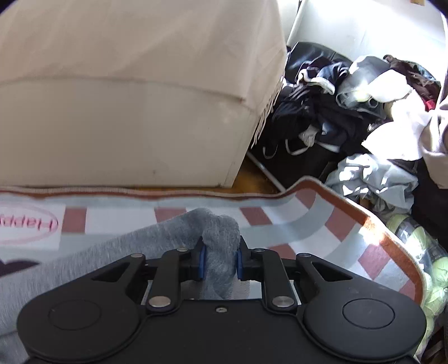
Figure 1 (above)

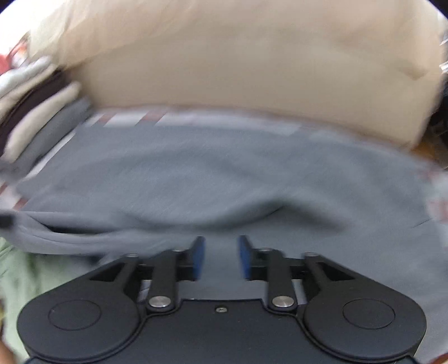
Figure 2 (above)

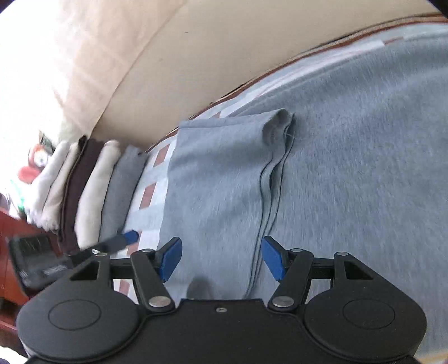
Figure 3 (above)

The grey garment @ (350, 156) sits 16.1cm from the camera.
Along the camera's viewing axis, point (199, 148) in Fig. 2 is 45.1cm out.
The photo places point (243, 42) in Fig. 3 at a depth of 31.4cm.
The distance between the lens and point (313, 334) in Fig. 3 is 4.0cm.
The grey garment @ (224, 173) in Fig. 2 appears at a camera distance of 39.4cm.
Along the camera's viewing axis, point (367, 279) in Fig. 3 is 6.2cm out.
